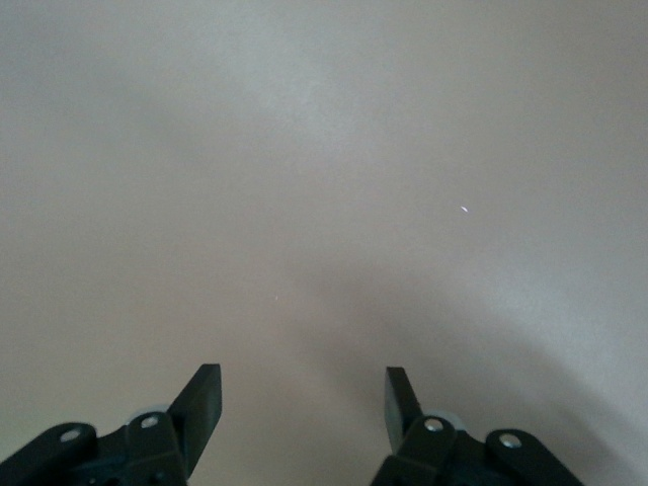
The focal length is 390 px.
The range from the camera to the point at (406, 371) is 477 millimetres.
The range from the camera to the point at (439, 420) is 114 millimetres.
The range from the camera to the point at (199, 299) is 482 millimetres.
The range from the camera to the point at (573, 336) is 459 millimetres.
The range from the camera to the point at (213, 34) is 436 millimetres.
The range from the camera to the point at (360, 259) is 462 millimetres.
